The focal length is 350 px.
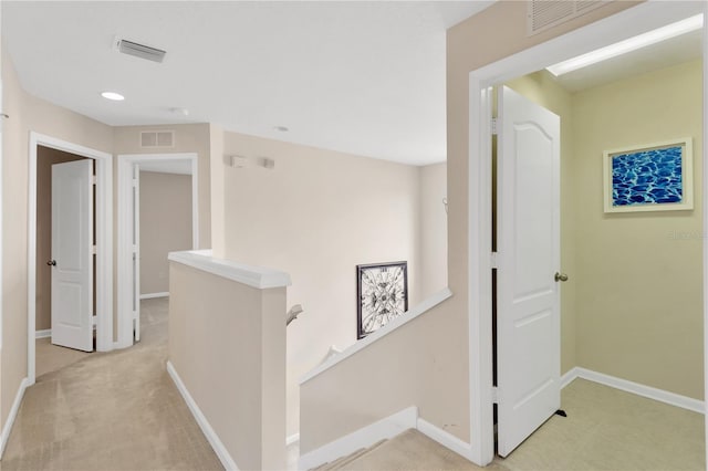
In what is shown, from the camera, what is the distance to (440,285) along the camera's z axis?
245 inches

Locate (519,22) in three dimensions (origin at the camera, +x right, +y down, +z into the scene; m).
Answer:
(0.75, -0.96, 1.59)

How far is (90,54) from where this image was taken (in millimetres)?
2299

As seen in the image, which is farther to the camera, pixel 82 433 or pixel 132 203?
pixel 132 203

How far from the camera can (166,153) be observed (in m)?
3.84

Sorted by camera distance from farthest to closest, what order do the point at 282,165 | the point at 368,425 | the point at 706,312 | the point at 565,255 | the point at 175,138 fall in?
the point at 282,165, the point at 175,138, the point at 565,255, the point at 368,425, the point at 706,312

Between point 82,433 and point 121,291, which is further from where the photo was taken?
point 121,291

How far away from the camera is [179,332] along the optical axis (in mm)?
2986

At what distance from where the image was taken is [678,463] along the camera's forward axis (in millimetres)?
1797

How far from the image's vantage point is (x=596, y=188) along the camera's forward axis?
8.77 ft

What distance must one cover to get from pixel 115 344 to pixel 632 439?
462 centimetres

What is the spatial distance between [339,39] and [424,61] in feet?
2.06

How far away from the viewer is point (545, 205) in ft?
7.06

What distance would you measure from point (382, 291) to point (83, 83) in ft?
15.2

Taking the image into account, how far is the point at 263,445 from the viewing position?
174cm

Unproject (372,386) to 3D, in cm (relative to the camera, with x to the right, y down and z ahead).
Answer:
(12, 96, 224)

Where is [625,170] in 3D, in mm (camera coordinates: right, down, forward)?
(1943, -463, 2518)

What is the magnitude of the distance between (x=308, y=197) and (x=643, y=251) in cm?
376

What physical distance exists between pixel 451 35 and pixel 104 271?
13.2ft

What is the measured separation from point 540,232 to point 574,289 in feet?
3.33

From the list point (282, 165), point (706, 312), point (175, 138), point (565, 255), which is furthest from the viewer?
point (282, 165)

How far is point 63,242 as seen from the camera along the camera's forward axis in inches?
156

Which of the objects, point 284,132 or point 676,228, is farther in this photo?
point 284,132
